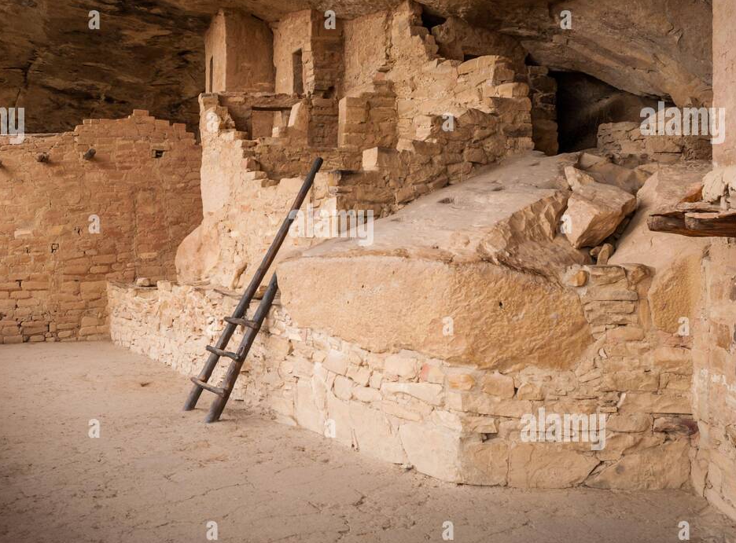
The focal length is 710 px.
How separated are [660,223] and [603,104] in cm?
713

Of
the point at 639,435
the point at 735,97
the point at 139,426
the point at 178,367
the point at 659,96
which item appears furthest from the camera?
the point at 659,96

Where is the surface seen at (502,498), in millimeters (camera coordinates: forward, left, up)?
(4364, -802, -1365)

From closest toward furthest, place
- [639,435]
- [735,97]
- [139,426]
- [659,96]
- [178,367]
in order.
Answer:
1. [735,97]
2. [639,435]
3. [139,426]
4. [178,367]
5. [659,96]

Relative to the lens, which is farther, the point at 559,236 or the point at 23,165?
the point at 23,165

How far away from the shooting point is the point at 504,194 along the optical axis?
19.0ft

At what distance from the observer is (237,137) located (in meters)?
8.00

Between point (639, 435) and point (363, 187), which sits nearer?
point (639, 435)

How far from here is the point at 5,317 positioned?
10.7 meters

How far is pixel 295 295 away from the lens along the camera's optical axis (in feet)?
19.0

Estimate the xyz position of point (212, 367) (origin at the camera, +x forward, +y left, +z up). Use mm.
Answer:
(6362, 1397, -861)

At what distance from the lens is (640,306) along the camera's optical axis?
4.46 metres

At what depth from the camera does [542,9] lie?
9.52m

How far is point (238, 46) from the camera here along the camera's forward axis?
458 inches

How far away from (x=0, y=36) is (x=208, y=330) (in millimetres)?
8563

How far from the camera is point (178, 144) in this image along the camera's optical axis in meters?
11.0

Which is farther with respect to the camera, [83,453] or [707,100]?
[707,100]

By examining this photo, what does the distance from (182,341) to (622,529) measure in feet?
18.0

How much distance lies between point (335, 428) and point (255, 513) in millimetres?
1438

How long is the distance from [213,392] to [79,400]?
1.58m

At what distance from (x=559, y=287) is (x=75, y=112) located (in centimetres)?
1378

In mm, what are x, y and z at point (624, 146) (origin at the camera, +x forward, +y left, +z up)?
(8254, -2904, 1421)

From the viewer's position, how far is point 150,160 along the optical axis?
1099 cm
